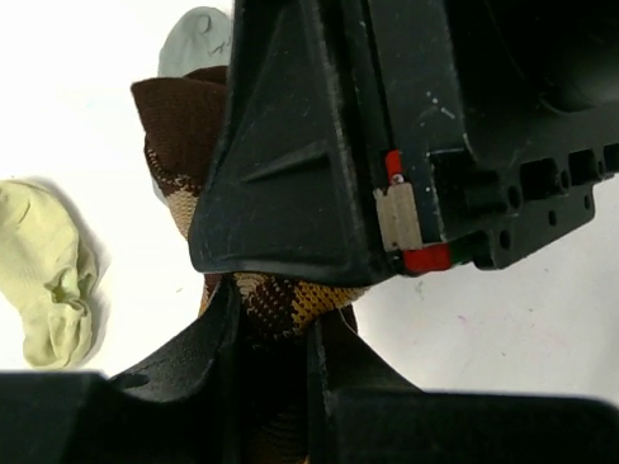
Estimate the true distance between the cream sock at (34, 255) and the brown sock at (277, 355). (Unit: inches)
13.3
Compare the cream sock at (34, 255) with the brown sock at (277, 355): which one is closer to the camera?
brown sock
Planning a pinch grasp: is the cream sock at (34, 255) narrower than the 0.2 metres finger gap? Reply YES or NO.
YES.
